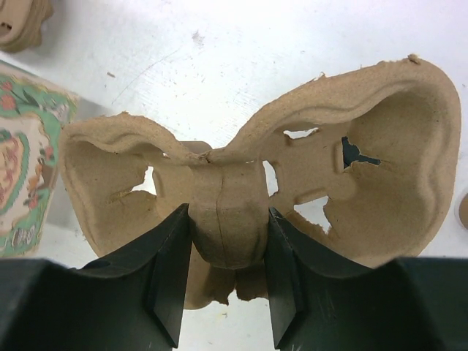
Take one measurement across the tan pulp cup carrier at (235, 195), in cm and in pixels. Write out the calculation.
True size ≈ 20.3 cm
Edges: (81, 226), (457, 152)
Apparent size = √((457 - 81)² + (226 - 152)²) = 383 px
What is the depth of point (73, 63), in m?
0.395
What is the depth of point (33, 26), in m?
0.354
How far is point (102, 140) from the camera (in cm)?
13.4
